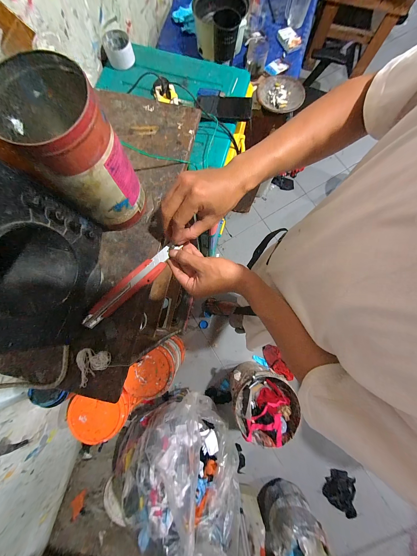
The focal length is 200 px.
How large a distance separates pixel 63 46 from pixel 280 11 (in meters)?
0.96

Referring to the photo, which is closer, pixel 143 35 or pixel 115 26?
pixel 115 26

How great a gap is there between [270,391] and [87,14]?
1.54m

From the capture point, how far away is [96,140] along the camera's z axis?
0.20m

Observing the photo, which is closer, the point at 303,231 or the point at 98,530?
the point at 303,231

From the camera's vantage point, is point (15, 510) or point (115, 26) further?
point (15, 510)

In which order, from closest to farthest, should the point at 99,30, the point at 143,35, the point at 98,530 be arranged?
the point at 99,30
the point at 143,35
the point at 98,530

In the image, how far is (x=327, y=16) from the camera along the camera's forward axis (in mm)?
1427

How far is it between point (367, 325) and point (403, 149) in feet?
0.57

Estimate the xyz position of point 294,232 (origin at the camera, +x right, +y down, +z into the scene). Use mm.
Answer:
(155, -82, 364)

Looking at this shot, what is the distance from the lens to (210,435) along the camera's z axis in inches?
41.21

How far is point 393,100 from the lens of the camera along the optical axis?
0.820 feet

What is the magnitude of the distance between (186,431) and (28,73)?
126.7cm

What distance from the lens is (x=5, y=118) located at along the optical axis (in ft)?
0.67

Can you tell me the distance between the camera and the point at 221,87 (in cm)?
62.3

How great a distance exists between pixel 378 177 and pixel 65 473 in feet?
5.90

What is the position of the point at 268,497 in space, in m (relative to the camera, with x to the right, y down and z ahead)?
(0.330, 1.197, 1.105)

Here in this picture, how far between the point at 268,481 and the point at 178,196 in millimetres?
1686

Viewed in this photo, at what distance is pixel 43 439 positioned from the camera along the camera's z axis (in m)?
0.80

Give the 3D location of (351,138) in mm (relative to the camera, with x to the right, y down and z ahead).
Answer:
(226, -220, 320)

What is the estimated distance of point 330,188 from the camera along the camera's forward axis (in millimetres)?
1556

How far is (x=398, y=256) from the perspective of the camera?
16.6 centimetres

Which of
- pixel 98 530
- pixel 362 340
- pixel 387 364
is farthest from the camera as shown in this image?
pixel 98 530
